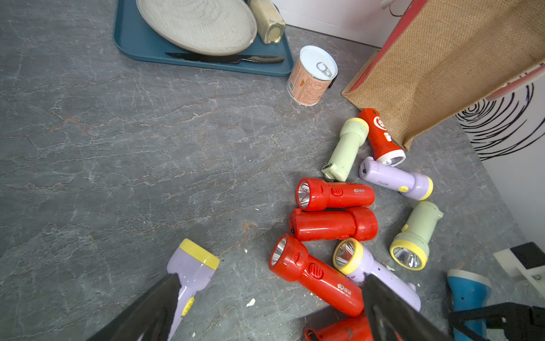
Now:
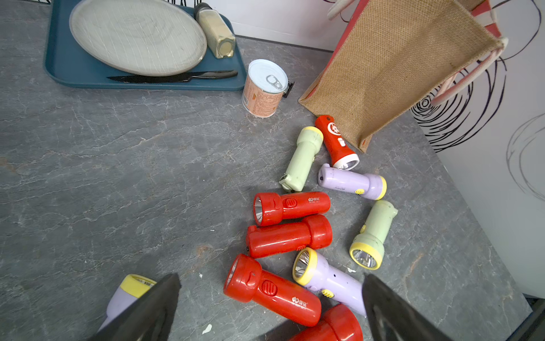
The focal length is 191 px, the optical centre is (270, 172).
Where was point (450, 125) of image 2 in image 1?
[499, 133]
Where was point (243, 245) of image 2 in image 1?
[286, 227]
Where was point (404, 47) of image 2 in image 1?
[472, 39]
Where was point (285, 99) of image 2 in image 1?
[328, 89]
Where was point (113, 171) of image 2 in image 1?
[169, 141]
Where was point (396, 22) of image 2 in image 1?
[468, 11]
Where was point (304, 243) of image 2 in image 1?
[348, 233]
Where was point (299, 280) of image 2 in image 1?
[342, 268]
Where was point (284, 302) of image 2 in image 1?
[329, 287]
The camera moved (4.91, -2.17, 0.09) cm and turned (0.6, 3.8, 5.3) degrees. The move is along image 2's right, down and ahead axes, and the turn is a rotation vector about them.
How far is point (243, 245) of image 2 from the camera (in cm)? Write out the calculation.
In image 1: (286, 227)
Lens distortion: small
Corrected for the turn = (286, 227) rotated by (-0.6, -3.8, -5.3) degrees = (278, 228)
Disparity in x = 278 - 243 = 35 px
Pixels from centre = 278 - 270 = 8 px
Depth = (focal length · move right - pixels from centre · move ahead) / disparity = (191 · 4.91 - 8 · 0.09) / 35 = (937.81 - 0.72) / 35 = 937.09 / 35 = 26.8 cm
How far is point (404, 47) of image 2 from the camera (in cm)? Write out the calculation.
In image 1: (472, 39)
Lens distortion: small, but non-square pixels can throw off triangulation
Depth by eye ≈ 30.2 cm
